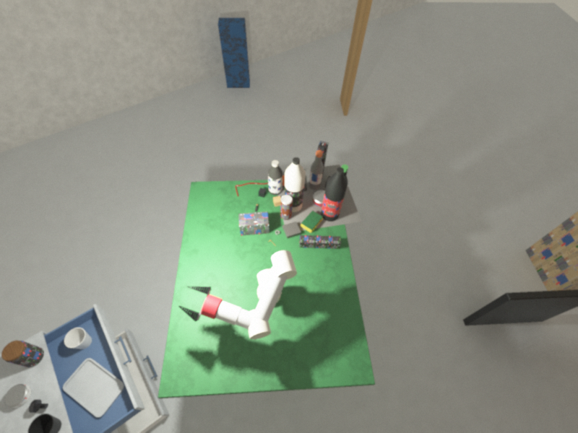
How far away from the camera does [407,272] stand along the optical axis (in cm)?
228.9

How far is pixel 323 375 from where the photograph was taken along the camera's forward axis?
44.31 inches

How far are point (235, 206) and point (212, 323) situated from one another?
0.567 metres

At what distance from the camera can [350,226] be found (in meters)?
2.498

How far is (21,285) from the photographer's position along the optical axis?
7.049 feet

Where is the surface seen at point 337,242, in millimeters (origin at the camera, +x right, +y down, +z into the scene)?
(211, 113, 1385)

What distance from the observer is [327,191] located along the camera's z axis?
1354 millimetres

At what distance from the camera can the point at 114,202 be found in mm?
2566

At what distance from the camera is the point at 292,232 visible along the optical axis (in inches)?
56.66

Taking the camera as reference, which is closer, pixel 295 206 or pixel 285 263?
pixel 285 263

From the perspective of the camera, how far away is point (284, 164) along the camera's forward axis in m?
2.860

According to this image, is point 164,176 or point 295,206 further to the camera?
point 164,176

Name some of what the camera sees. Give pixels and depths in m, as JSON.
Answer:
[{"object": "can", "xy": [318, 198], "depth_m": 1.538}, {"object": "box", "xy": [291, 229], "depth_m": 1.446}, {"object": "sponge", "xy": [311, 221], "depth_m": 1.464}, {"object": "bottle", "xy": [316, 172], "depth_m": 1.504}]

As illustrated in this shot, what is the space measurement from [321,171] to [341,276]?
0.505 metres

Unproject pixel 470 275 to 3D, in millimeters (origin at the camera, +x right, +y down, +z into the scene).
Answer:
(1318, 427, 2290)

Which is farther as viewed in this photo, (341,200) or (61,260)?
(61,260)

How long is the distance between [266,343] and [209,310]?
276 millimetres

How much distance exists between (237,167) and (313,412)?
1965mm
